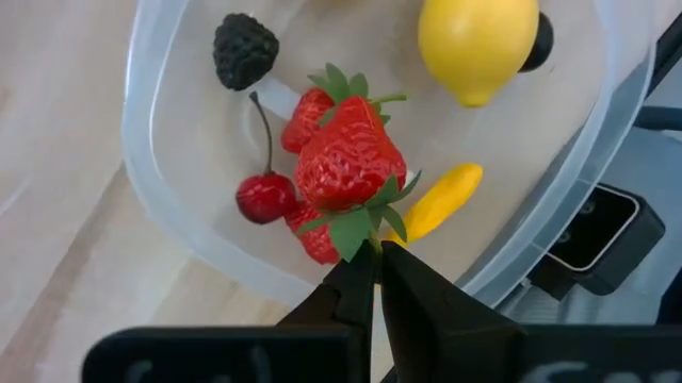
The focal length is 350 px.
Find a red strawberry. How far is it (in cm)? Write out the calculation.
Pixel: (352, 157)
Endpoints: (325, 126), (366, 200)
Apparent size = √((366 - 325)² + (200 - 126)²) = 85 px
Physical size ≈ 2.7 cm
Distance = focal length × physical size / apparent size = 350 × 2.7 / 85 = 11.1 cm
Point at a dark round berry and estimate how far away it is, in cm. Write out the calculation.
Pixel: (245, 43)
Endpoints: (219, 79), (261, 25)
Apparent size = √((261 - 219)² + (79 - 25)²) = 68 px
Physical size ≈ 2.7 cm
Distance = focal length × physical size / apparent size = 350 × 2.7 / 68 = 13.9 cm
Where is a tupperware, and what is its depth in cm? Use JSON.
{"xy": [544, 136], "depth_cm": 20.8}
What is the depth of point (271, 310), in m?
0.204
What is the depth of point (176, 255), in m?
0.180
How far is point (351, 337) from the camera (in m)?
0.035
